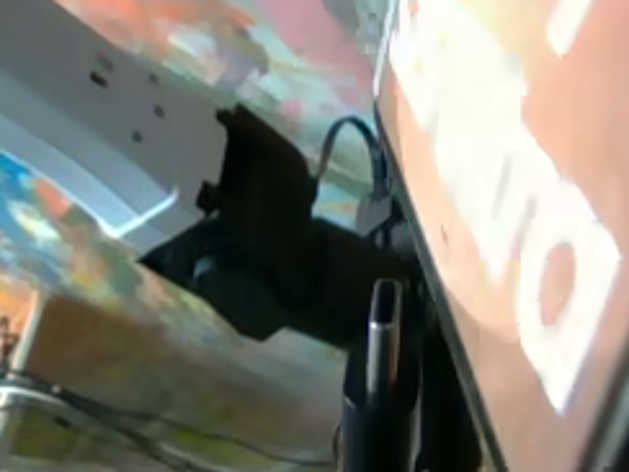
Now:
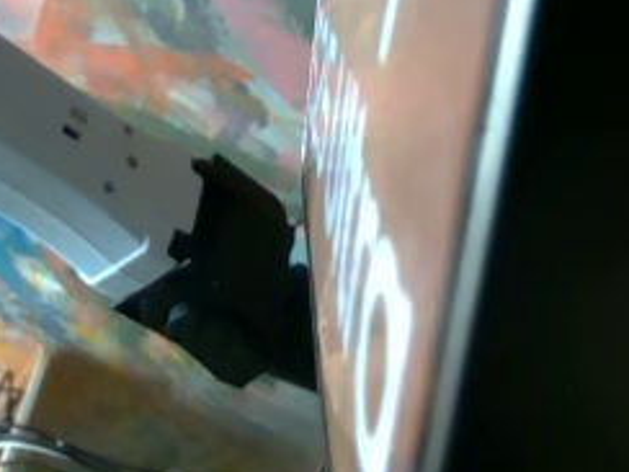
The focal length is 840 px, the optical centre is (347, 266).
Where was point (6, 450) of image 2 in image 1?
[3, 395]
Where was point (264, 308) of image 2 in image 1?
[286, 261]
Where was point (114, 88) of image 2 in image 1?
[114, 32]
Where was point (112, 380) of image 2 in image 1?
[107, 326]
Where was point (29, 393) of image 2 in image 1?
[25, 339]
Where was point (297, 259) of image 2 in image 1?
[319, 212]
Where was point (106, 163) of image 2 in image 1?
[134, 112]
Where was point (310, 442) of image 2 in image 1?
[304, 388]
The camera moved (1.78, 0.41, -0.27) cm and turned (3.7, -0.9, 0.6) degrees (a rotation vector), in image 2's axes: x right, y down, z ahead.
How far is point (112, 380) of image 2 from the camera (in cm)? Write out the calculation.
Match in image 1: (107, 326)
Lens distortion: small
Without the rotation = (107, 326) rotated by (-3.7, 0.9, -0.6) degrees = (121, 383)
Parallax in x = 121 - 112 = 9 px, too small to triangulate
Depth ≈ 169.7 cm
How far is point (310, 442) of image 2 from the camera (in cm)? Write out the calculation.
Match in image 1: (304, 388)
Lens distortion: small
Without the rotation = (304, 388) rotated by (-3.7, 0.9, -0.6) degrees = (318, 444)
Parallax in x = 318 - 310 = 8 px, too small to triangulate
Depth ≈ 179.9 cm
